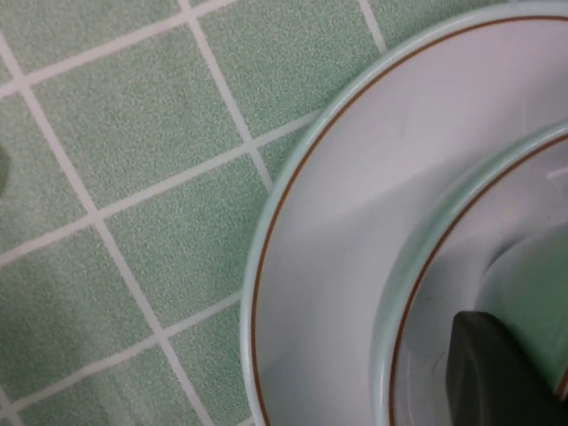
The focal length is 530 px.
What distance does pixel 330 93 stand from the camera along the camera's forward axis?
151 mm

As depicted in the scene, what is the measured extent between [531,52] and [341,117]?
60 millimetres

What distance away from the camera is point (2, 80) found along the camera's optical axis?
0.132 m

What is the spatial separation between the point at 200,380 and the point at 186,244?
1.59 inches

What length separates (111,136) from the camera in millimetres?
140

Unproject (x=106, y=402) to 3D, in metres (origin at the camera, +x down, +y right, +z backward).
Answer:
(0.053, -0.049, -0.150)

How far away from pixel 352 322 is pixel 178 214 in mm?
63

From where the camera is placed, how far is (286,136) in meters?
0.150

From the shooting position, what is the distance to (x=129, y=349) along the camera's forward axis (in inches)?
5.83

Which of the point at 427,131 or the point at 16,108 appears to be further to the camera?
the point at 427,131

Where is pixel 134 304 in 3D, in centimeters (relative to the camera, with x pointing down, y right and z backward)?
(2.5, -4.1, -14.7)

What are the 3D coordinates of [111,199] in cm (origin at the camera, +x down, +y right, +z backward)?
(-0.3, -4.5, -14.2)

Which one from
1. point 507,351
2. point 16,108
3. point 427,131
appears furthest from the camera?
point 427,131

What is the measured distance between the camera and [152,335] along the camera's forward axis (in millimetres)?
150

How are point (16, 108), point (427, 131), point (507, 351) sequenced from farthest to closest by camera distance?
point (427, 131) → point (16, 108) → point (507, 351)

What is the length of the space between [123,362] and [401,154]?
0.099 meters

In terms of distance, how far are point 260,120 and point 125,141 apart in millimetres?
36

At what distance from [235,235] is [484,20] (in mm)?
92

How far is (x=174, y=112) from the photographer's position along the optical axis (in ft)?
0.467

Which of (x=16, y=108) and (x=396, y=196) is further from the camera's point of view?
(x=396, y=196)

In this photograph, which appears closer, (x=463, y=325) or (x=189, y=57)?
(x=463, y=325)

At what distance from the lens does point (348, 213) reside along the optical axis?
0.157 m

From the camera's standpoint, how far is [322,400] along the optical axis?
0.165m
